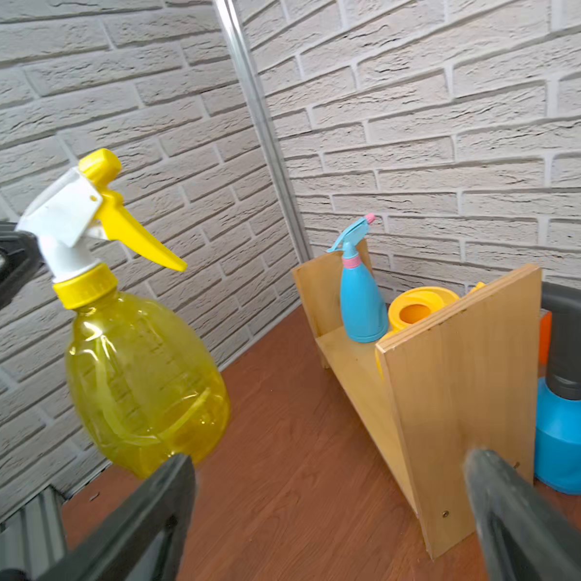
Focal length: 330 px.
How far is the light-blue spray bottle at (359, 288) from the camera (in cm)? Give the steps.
Actual size ≈ 20.0 cm
Endpoints: (351, 225), (366, 342)
Apparent size = √((366 − 351)² + (342 − 225)²) = 118 px
Distance = focal length × actual size / apparent size = 330 × 20.0 / 118 = 55.9 cm
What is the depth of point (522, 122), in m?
0.474
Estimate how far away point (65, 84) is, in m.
0.549
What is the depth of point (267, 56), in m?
0.725
